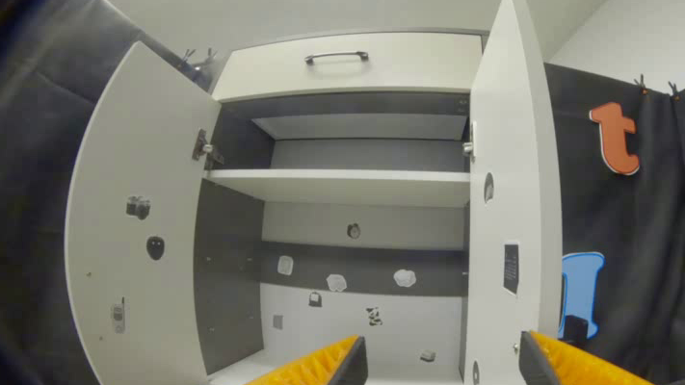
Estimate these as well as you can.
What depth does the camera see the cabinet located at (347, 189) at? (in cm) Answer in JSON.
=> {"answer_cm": 54.2}
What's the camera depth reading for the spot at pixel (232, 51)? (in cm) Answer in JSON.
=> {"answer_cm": 59.4}
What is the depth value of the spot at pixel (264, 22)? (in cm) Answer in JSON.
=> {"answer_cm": 195.6}
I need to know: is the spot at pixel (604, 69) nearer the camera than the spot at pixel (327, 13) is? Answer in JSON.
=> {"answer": true}
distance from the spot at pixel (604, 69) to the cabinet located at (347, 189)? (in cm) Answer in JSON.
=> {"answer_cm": 166.0}
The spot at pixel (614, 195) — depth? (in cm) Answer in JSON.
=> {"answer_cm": 57.4}
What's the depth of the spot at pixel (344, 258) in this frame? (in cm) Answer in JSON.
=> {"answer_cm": 72.4}
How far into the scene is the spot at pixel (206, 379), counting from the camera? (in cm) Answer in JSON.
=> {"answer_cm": 45.5}
